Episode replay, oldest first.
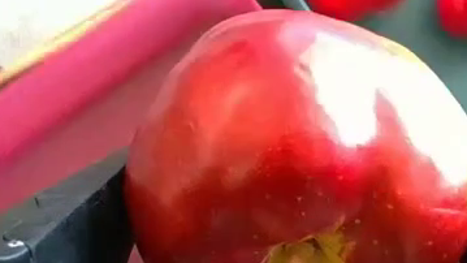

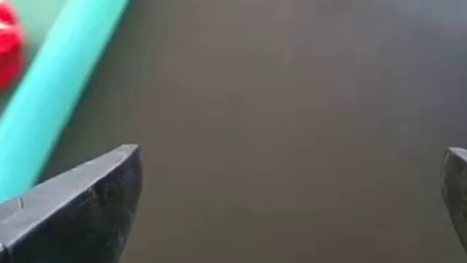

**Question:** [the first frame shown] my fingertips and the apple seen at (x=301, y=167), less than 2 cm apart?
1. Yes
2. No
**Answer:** 2.

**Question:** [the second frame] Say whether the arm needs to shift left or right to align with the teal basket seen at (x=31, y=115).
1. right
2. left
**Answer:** 2.

